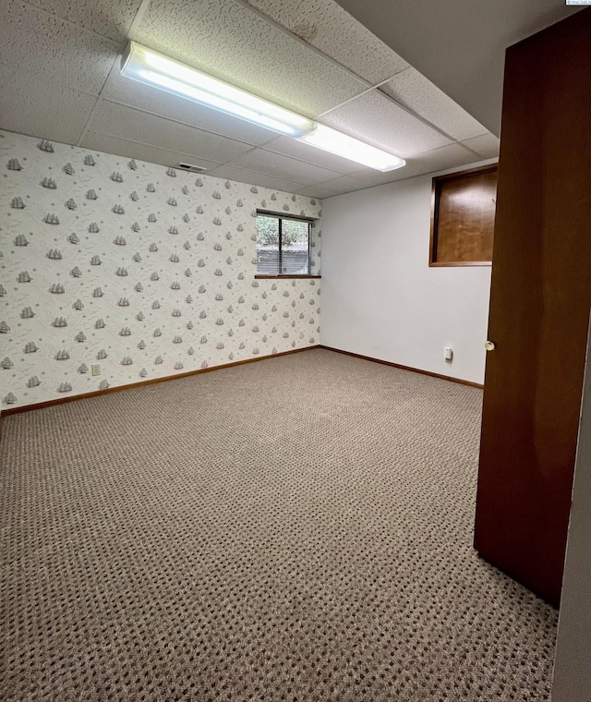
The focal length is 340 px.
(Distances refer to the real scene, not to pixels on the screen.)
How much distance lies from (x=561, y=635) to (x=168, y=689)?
1.07 metres

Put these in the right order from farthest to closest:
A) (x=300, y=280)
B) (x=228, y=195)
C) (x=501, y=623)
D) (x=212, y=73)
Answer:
(x=300, y=280) → (x=228, y=195) → (x=212, y=73) → (x=501, y=623)

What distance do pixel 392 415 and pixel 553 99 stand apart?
2.33 m

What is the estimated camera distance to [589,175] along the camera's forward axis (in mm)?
1060

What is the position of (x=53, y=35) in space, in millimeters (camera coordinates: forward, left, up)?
(1679, 1202, 1564)

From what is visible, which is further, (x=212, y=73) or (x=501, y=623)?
(x=212, y=73)

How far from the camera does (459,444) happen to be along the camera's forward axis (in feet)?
8.13

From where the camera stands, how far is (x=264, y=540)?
159 centimetres

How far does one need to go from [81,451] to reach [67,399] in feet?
3.84

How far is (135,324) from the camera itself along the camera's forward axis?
366 centimetres

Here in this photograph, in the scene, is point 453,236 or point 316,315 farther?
point 316,315

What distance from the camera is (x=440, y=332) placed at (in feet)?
13.0

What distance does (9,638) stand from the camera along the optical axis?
115 cm

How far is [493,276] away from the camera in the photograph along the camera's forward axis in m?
1.34

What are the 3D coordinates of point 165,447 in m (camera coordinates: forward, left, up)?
(2.44, 0.94, -0.70)

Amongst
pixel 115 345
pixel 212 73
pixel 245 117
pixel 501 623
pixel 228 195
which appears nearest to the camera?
pixel 501 623

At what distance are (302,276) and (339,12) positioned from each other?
3.66 metres

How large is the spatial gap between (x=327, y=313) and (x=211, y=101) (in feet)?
11.6

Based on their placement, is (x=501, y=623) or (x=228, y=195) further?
(x=228, y=195)

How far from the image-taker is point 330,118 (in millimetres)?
2551

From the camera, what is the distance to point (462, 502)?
186 centimetres

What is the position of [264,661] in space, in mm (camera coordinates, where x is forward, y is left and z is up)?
(1090, 100, -1000)

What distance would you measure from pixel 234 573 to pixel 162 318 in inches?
119
